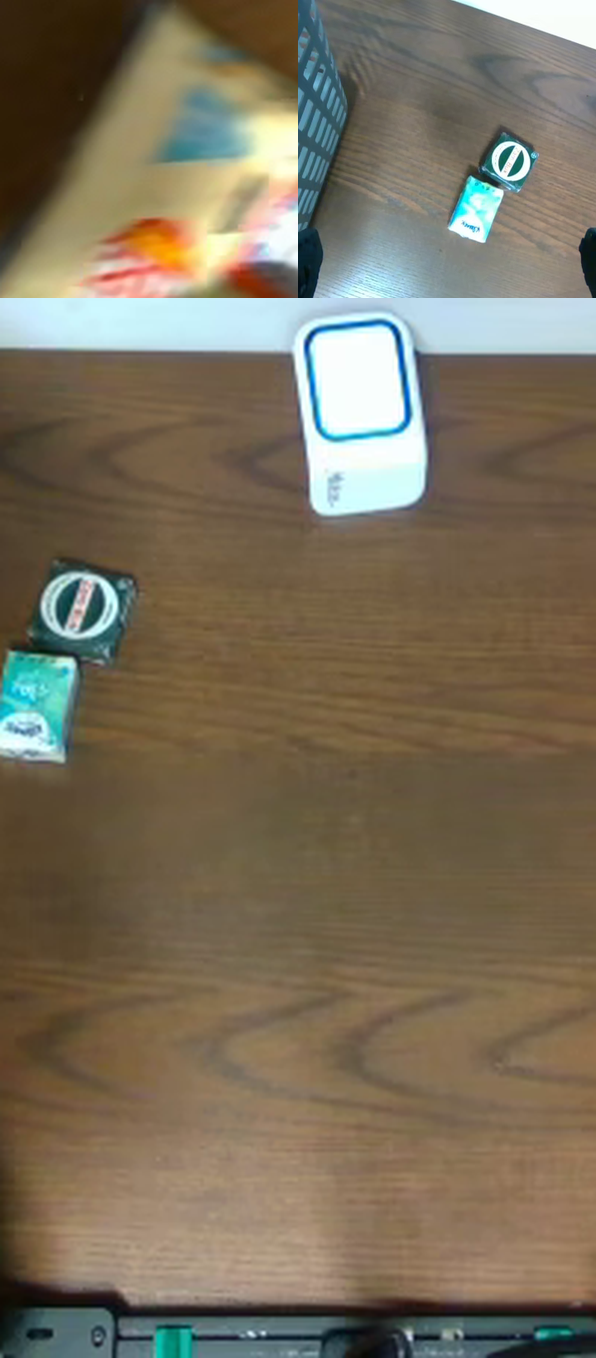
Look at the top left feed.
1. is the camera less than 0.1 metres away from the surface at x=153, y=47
no
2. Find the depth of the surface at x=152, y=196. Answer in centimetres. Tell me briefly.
The distance between the lens and the surface at x=152, y=196 is 19 centimetres.
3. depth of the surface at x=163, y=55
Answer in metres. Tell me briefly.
The surface at x=163, y=55 sits 0.20 metres from the camera.
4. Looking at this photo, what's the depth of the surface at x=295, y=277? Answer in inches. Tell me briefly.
The surface at x=295, y=277 appears at a camera distance of 8 inches.
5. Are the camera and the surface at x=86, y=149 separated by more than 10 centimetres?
yes
